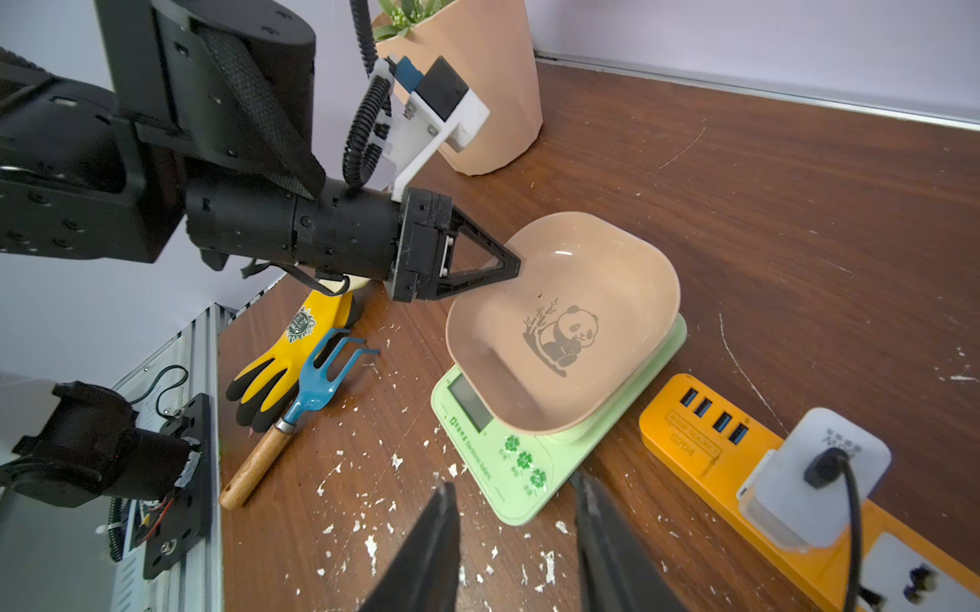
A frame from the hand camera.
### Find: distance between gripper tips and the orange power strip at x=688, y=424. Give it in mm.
Around 161 mm to the orange power strip at x=688, y=424.

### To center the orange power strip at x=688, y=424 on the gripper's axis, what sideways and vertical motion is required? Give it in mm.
In the tool frame, pointing the fingers straight at the orange power strip at x=688, y=424 calls for a shift of 110 mm to the right and 66 mm down.

